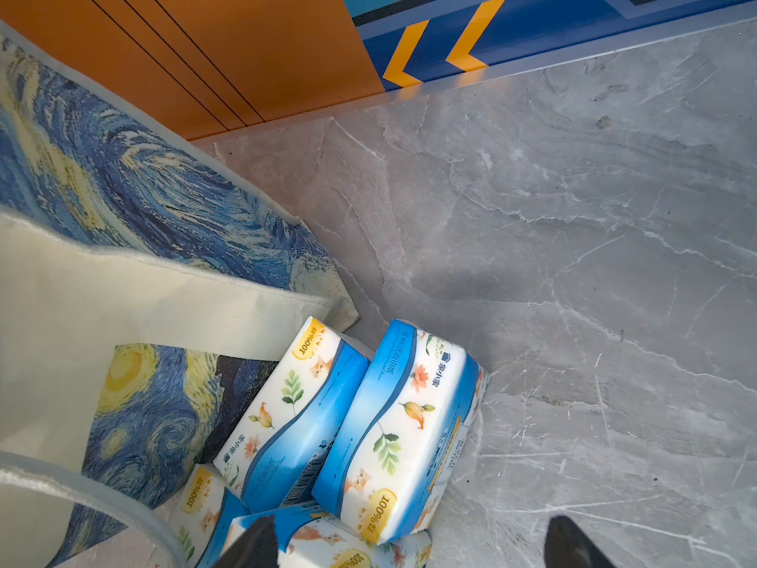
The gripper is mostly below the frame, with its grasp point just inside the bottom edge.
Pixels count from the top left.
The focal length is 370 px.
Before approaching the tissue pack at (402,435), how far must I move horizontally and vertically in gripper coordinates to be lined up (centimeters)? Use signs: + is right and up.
-0.8, -8.5
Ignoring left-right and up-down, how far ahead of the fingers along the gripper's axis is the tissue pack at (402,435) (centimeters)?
12.9
